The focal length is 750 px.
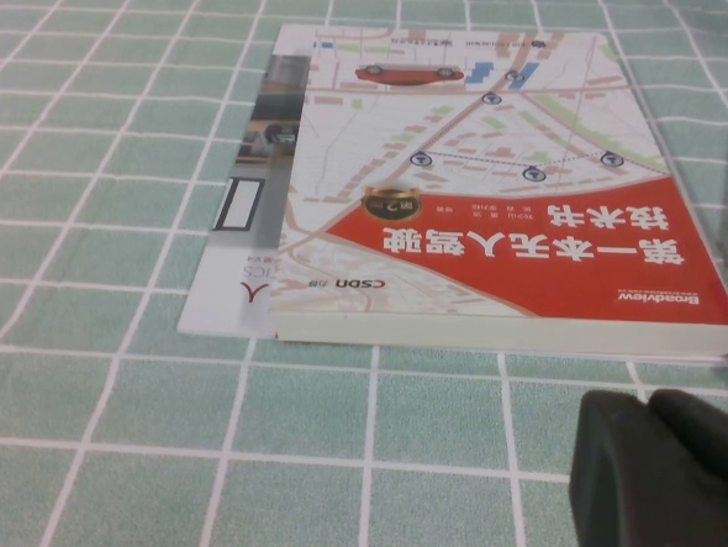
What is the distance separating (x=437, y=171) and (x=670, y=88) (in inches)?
7.04

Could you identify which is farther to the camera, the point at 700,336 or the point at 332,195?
the point at 332,195

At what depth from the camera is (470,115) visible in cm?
41.6

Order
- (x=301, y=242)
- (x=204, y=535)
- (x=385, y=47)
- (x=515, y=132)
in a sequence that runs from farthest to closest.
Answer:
(x=385, y=47)
(x=515, y=132)
(x=301, y=242)
(x=204, y=535)

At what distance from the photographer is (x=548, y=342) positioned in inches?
11.72

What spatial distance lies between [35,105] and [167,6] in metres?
0.157

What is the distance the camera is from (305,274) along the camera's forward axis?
31.5 cm

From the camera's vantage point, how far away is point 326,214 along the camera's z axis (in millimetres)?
348

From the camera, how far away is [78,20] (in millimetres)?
564

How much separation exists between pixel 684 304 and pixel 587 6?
0.331 meters

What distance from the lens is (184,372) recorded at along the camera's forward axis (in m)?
0.300

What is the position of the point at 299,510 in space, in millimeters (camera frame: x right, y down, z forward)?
(-22, 79, 251)

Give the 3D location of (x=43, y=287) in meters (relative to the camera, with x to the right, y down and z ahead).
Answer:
(-0.146, 0.006, 0.343)

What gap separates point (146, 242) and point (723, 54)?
0.380 m

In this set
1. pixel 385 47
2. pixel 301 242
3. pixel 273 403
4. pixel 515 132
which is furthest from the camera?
pixel 385 47

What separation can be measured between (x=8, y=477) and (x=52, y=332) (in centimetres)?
7.2

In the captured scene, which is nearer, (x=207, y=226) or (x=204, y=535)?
(x=204, y=535)

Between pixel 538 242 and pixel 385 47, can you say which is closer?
pixel 538 242

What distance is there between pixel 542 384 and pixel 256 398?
111 mm

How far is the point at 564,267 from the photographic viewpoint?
1.023 feet

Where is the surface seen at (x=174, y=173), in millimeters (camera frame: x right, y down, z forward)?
(-103, -54, 408)

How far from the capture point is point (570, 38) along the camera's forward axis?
1.582ft

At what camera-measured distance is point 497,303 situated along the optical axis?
297 millimetres
